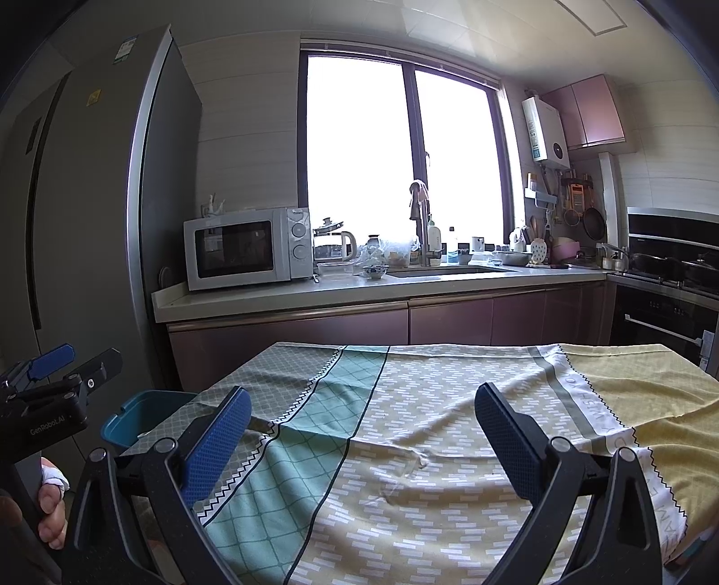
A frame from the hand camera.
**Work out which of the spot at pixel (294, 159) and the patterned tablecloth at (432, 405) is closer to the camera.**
The patterned tablecloth at (432, 405).

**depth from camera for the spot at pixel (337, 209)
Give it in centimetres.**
About 138.2 centimetres.

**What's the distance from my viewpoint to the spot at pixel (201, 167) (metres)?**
About 1.023 metres.

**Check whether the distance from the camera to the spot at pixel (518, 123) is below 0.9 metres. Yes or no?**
No.

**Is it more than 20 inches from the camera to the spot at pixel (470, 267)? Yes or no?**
Yes.

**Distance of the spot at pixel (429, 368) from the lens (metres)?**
About 0.445 metres.

